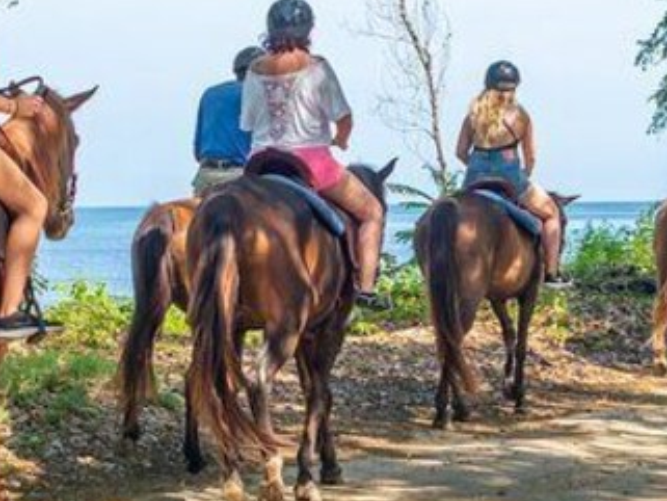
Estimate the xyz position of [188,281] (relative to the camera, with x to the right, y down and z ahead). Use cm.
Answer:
(-89, 19, 1096)

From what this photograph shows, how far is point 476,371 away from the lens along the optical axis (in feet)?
53.7

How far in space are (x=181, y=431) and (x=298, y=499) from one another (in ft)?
7.79

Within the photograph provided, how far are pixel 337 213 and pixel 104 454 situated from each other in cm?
235

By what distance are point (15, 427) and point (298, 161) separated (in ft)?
9.10

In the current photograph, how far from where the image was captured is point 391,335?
57.4ft

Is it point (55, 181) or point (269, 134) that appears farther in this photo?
point (269, 134)

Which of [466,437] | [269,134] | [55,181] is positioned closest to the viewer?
[55,181]

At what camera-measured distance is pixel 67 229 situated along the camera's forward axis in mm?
9346

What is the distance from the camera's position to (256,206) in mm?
10301

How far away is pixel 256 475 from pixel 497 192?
4.01 m

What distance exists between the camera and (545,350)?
18.1 m

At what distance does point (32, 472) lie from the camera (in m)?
11.1

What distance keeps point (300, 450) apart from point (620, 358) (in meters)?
8.48

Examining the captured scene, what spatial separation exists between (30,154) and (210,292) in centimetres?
150

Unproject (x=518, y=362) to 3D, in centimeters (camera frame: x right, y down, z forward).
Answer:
(151, 92, 1485)

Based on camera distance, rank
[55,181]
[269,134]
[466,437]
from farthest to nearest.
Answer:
1. [466,437]
2. [269,134]
3. [55,181]

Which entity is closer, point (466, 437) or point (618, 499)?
point (618, 499)

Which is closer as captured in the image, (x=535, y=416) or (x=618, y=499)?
(x=618, y=499)

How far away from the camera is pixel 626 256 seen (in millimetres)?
23533

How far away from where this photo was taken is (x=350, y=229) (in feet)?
36.6

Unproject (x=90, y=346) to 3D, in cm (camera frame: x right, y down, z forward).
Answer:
(-209, 82, 1543)

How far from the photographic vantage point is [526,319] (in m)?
15.0
